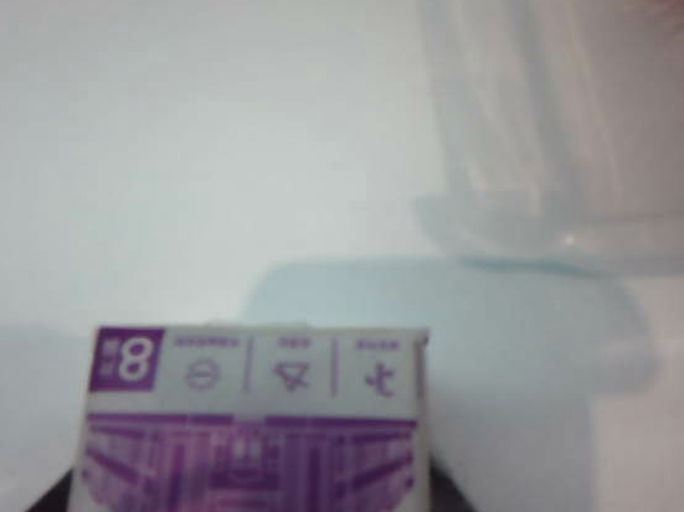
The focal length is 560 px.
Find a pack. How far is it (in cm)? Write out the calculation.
Location: (253, 423)
Endpoints: (82, 426), (426, 426)
Size in pixels = 426 − 82 = 344 px
Physical size ≈ 5.0 cm
Distance from the camera = focal length × physical size / size in pixels = 560 × 5.0 / 344 = 8.1 cm
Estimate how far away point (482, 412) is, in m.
0.112
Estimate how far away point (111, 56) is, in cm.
14.4
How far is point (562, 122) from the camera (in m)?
0.136
